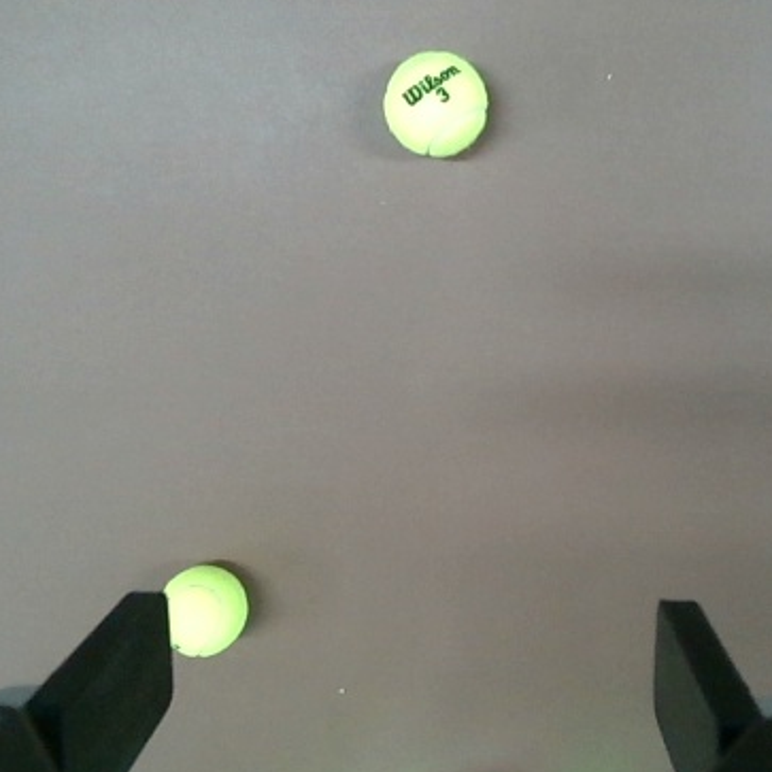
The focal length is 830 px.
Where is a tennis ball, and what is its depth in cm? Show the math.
Location: (432, 96)
Edge pixels: (435, 52), (435, 156)
Size in the image = 156 - 52 = 104 px
True size ≈ 6.6 cm
Depth = focal length × true size / size in the image = 830 × 6.6 / 104 = 52.7 cm
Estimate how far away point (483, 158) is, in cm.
59.1
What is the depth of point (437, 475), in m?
0.641
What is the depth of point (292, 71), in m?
0.581
